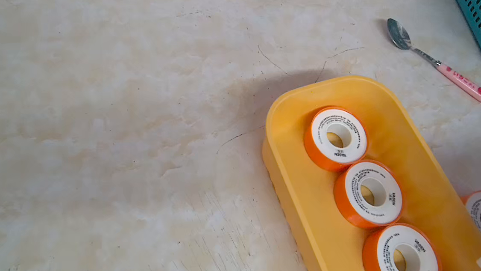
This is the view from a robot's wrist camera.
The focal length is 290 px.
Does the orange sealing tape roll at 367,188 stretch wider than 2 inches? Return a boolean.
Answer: true
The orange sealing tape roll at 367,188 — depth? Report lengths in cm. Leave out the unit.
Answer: 34.0
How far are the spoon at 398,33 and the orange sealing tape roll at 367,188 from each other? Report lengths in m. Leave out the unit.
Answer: 0.244
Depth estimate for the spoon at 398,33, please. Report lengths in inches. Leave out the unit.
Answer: 16.8
